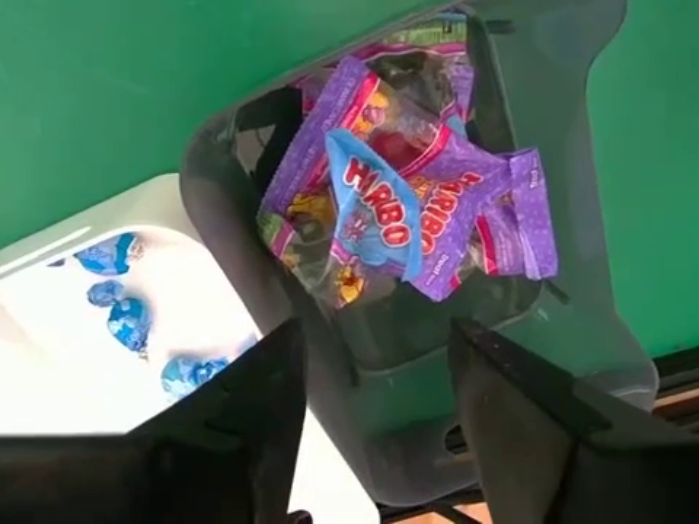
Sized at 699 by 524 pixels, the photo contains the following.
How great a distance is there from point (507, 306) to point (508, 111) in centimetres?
11.1

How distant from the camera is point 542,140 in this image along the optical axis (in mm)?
231

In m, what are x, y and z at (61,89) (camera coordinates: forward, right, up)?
(0.188, -0.117, 0.070)

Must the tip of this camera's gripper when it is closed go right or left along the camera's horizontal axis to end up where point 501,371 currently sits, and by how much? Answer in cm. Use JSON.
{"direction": "right", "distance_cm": 1.9}

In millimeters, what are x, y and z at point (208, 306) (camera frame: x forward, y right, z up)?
(241, -72, -23)

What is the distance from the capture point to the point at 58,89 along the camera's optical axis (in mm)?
187

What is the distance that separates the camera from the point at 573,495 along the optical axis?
6.5cm

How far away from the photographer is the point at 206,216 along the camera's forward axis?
0.458 feet

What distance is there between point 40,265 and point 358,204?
10.6 cm

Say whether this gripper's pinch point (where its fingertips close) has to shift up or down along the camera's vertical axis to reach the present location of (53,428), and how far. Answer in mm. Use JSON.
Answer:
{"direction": "down", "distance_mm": 63}

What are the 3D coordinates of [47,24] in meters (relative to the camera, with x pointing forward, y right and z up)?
(0.176, -0.116, 0.091)

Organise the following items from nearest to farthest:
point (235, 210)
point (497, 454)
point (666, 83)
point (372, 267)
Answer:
point (497, 454) < point (235, 210) < point (372, 267) < point (666, 83)

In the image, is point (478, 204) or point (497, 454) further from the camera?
point (478, 204)

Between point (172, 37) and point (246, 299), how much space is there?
0.113 metres

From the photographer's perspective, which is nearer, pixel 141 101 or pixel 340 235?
pixel 340 235

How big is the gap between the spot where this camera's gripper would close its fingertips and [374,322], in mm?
157

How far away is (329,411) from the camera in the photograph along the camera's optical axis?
0.662ft

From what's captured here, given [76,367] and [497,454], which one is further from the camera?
[76,367]

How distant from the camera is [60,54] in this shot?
0.182 metres

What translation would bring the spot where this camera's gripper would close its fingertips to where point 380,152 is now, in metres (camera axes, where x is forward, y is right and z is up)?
(0.072, 0.004, 0.061)

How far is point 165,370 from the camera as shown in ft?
0.833

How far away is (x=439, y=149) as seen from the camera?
192 mm

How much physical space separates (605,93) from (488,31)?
2.72 inches

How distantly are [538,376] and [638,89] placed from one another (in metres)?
0.214

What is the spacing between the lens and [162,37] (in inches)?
7.28

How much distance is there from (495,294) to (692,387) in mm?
173

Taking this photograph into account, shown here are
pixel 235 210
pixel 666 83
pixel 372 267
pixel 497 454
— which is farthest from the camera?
pixel 666 83
